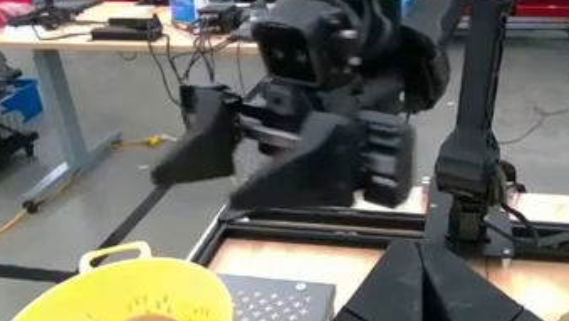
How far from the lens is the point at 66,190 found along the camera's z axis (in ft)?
9.177

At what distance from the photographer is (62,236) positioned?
2.453 m

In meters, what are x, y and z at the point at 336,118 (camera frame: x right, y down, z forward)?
(0.032, -0.025, 0.320)

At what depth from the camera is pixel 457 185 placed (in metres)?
0.690

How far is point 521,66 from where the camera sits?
3.881 meters

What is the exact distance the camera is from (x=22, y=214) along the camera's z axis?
2633 millimetres

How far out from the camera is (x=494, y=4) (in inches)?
23.50

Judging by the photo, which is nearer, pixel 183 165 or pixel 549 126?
pixel 183 165

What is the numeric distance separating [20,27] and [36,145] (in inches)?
40.00

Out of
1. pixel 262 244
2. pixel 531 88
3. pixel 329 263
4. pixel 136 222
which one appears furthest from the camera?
pixel 531 88

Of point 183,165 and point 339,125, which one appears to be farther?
point 183,165

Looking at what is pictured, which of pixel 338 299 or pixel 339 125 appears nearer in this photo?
pixel 339 125

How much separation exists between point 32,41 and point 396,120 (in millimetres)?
2219

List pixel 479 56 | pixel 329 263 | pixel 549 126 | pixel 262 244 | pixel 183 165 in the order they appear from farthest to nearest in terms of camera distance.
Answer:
pixel 549 126, pixel 262 244, pixel 329 263, pixel 479 56, pixel 183 165

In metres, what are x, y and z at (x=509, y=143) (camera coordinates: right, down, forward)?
(1.225, -0.094, 2.819)

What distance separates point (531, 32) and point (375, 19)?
4621mm

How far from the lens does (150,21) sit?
2255mm

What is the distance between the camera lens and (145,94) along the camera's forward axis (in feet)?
12.556

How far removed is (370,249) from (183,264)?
1.323 feet

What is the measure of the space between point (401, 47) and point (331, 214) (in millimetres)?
454

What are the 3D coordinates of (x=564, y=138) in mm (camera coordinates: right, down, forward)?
(1553, -125, 2820)

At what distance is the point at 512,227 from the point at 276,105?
1.724 ft

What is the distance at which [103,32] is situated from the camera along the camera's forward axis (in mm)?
2230
